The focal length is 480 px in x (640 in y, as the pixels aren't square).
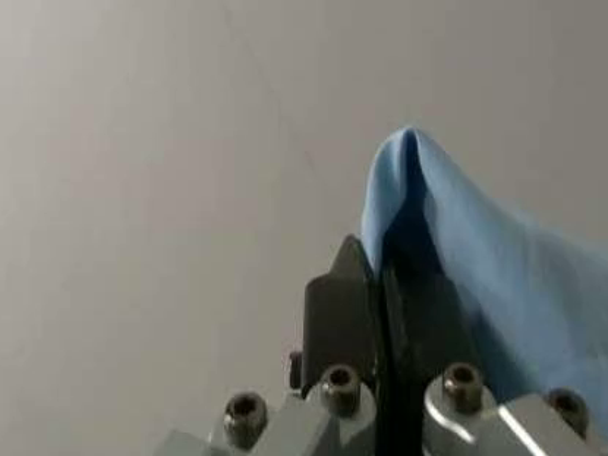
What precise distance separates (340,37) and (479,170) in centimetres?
25.3

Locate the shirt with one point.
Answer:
(548, 311)

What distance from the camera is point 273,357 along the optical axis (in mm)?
888

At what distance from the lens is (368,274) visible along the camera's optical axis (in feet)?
0.434

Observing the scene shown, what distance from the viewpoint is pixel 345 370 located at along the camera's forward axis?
9.5 cm

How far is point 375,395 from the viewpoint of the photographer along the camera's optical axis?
9.8cm

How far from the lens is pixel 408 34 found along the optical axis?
2.246ft

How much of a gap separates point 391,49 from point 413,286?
61.9 cm

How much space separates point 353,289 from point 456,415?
0.139 ft

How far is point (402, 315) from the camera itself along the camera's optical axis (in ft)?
0.371

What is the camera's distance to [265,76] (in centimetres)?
79.2

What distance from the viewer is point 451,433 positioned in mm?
86

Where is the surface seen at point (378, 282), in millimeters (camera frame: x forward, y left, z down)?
(133, -21, 12)

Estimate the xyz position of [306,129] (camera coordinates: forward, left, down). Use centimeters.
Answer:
(77.8, -0.6, -11.7)

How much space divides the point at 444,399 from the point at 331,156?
687mm
